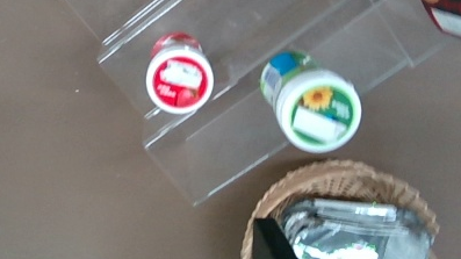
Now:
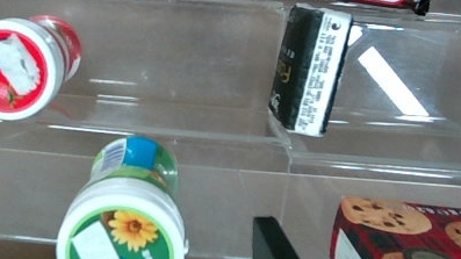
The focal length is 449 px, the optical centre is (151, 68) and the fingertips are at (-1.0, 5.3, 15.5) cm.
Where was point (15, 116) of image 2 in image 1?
[203, 100]
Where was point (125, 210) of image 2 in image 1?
[306, 92]
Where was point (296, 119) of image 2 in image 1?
out of view
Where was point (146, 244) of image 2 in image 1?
[330, 100]
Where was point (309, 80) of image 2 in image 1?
out of view
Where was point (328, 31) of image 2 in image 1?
out of view
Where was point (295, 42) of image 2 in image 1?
out of view
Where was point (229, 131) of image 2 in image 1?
[320, 11]
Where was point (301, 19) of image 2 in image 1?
out of view
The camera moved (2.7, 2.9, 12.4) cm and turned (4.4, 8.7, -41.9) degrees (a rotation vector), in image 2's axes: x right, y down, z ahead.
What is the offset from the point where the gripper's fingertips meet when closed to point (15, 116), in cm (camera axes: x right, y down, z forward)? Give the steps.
Match in image 1: (203, 100)
Lens distortion: small
With the camera's turn undone = (203, 100) rotated by (-4.4, -8.7, 41.9) degrees = (94, 135)
Parallax in x = 94 - 15 = 79 px
Pixels from centre = 94 - 151 = -57 px
Depth = (focal length * move right - pixels from centre * move ahead) / parallax = (449 * 2.7 - (-57) * 12.4) / 79 = (1212.3 - (-706.8)) / 79 = 1919.1 / 79 = 24.3 cm
Right of the camera = (x - centre x) * depth / focal length = (15 - 151) * 24.3 / 449 = -7.4 cm
Down from the camera = (y - centre y) * depth / focal length = (116 - 68) * 24.3 / 449 = 2.6 cm
From the fingertips = (right, down, depth) - fingertips = (-7.4, 2.6, 24.3) - (-1.0, 5.3, 15.5) = (-6.4, -2.7, 8.8) cm
Would closing now pinch that exact spot? no
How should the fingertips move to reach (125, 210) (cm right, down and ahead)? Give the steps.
Match in image 1: (306, 92)
Lens distortion: small
With the camera's turn undone = (306, 92) rotated by (-4.4, -8.7, 41.9) degrees = (175, 195)
Parallax in x = 175 - 125 = 50 px
Pixels from centre = 175 - 151 = 24 px
Depth = (focal length * move right - pixels from centre * move ahead) / parallax = (449 * 2.7 - 24 * 12.4) / 50 = (1212.3 - 297.6) / 50 = 914.7 / 50 = 18.3 cm
Right of the camera = (x - centre x) * depth / focal length = (125 - 151) * 18.3 / 449 = -1.1 cm
Down from the camera = (y - centre y) * depth / focal length = (210 - 68) * 18.3 / 449 = 5.8 cm
From the fingertips = (right, down, depth) - fingertips = (-1.1, 5.8, 18.3) - (-1.0, 5.3, 15.5) = (-0.1, 0.5, 2.8) cm
Would closing now pinch that exact spot? no
